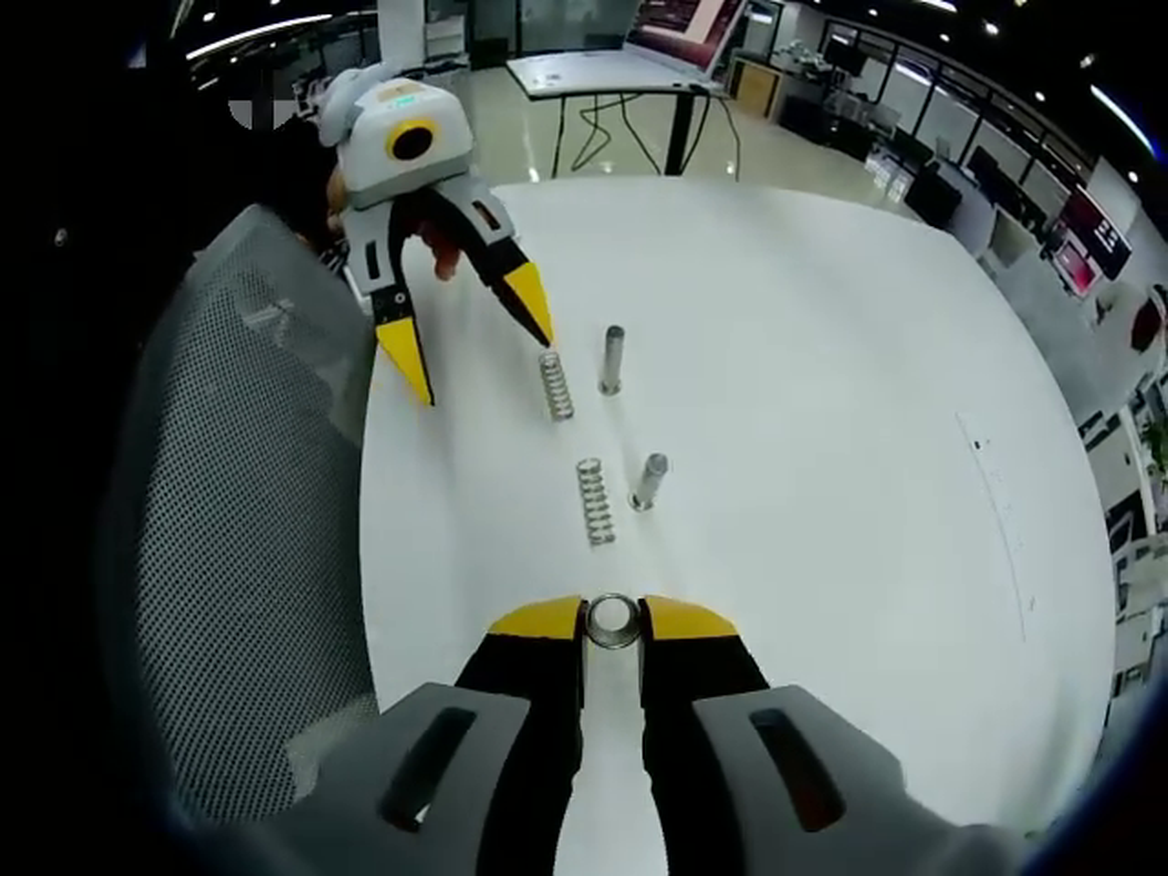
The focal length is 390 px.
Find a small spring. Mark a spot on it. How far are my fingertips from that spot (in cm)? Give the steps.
Where the fingertips would meet: at (609, 608), depth ≈ 12.5 cm
Small spring: at (594, 497), depth ≈ 24.0 cm
Forward = object depth - fingertip depth = 24.0 - 12.5 = 11.5 cm
Right of the fingertips ≈ -0.6 cm
Down from the fingertips ≈ -2.1 cm
Distance = √(forward² + right² + down²) = √(11.5² + (-0.6)² + (-2.1)²) = 11.7 cm
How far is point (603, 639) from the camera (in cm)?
10.6
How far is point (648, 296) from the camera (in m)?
0.334
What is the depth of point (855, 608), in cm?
20.6
